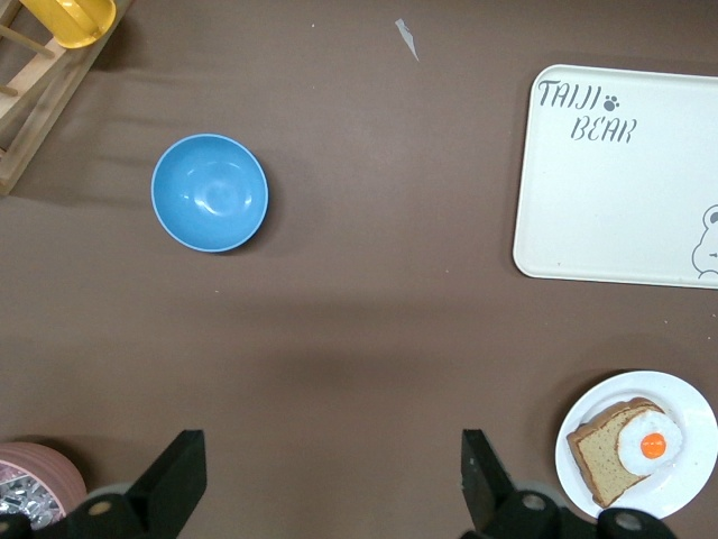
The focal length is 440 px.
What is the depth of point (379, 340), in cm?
58.5
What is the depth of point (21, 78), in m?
0.481
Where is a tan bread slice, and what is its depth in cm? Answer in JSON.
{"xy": [595, 440], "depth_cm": 57.4}
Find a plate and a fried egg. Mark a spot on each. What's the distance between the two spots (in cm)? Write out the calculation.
Plate: at (674, 485), depth ≈ 60.2 cm
Fried egg: at (649, 440), depth ≈ 57.3 cm
Difference across the image ≈ 9.2 cm
Depth difference = 60.2 - 57.3 = 2.9 cm
Total distance = √(difference across the image² + depth difference²) = √(9.2² + 2.9²) = 9.6 cm
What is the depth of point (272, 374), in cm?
58.8
